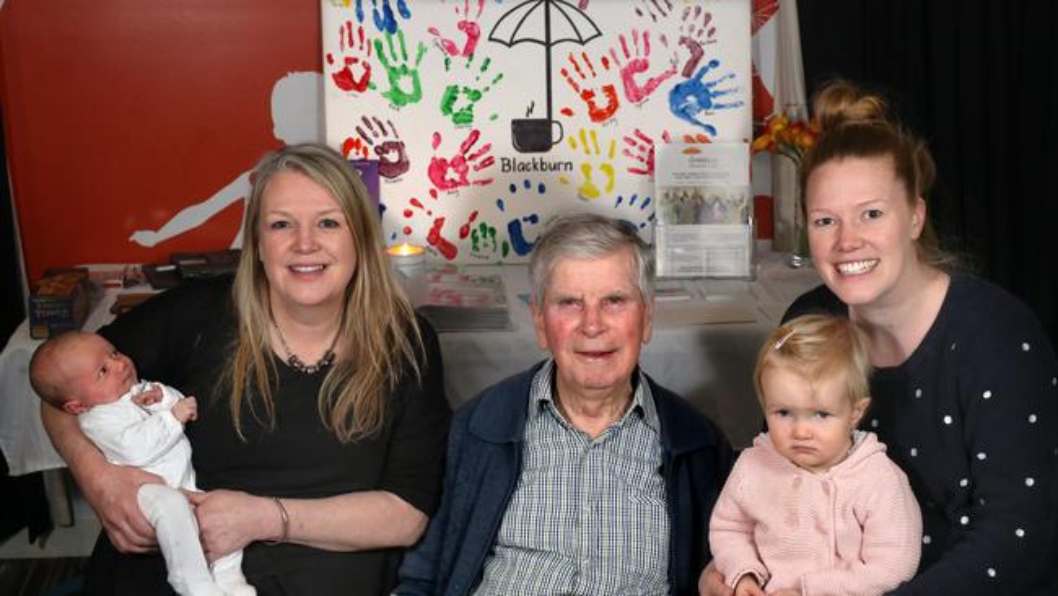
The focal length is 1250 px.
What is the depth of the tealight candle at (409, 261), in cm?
305.1
